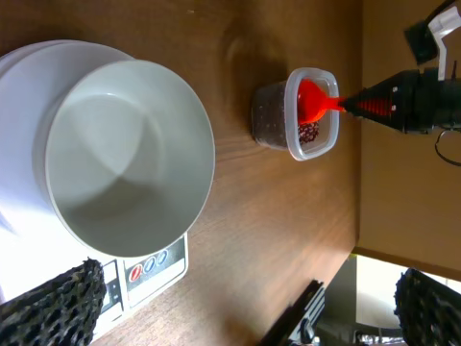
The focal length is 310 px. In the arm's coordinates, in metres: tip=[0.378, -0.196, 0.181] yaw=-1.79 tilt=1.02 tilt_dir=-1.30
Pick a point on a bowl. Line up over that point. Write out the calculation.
Bowl: at (131, 155)
Where the gripper would land: (37, 222)
Error right in the picture ≈ 0.061 m
Error up in the picture ≈ 0.041 m
Picture right, in the arm's axes = (cos(yaw), sin(yaw)) = (cos(-1.79), sin(-1.79)) = (-0.217, -0.976)
Picture up, in the arm's axes = (-sin(yaw), cos(yaw)) = (0.976, -0.217)
Move = error right * picture right + error up * picture up = 0.061 * (-0.217, -0.976) + 0.041 * (0.976, -0.217) = (0.027, -0.068) m
New position = tip + move = (0.378, -0.196) + (0.027, -0.068) = (0.405, -0.264) m
Length of the move = sqrt(0.027^2 + (-0.068)^2) = 0.073 m
Already lined up (within 0.02 m)? 0.073 >= 0.02, so no
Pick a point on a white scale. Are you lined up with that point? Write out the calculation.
White scale: at (30, 249)
Where the gripper would land: (37, 222)
Error right in the picture ≈ 0.001 m
Error up in the picture ≈ -0.019 m
Picture right, in the arm's axes = (cos(yaw), sin(yaw)) = (cos(-1.79), sin(-1.79)) = (-0.217, -0.976)
Picture up, in the arm's axes = (-sin(yaw), cos(yaw)) = (0.976, -0.217)
Move = error right * picture right + error up * picture up = 0.001 * (-0.217, -0.976) + (-0.019) * (0.976, -0.217) = (-0.019, 0.003) m
New position = tip + move = (0.378, -0.196) + (-0.019, 0.003) = (0.359, -0.193) m
Length of the move = sqrt((-0.019)^2 + 0.003^2) = 0.019 m
Lined up (within 0.02 m)? 0.019 < 0.02, so yes
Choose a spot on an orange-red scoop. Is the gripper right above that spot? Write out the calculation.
Orange-red scoop: at (316, 102)
Where the gripper would land: (37, 222)
Error right in the picture ≈ 0.330 m
Error up in the picture ≈ 0.120 m
Picture right, in the arm's axes = (cos(yaw), sin(yaw)) = (cos(-1.79), sin(-1.79)) = (-0.217, -0.976)
Picture up, in the arm's axes = (-sin(yaw), cos(yaw)) = (0.976, -0.217)
Move = error right * picture right + error up * picture up = 0.330 * (-0.217, -0.976) + 0.120 * (0.976, -0.217) = (0.046, -0.348) m
New position = tip + move = (0.378, -0.196) + (0.046, -0.348) = (0.424, -0.544) m
Length of the move = sqrt(0.046^2 + (-0.348)^2) = 0.351 m
Lined up (within 0.02 m)? 0.351 >= 0.02, so no
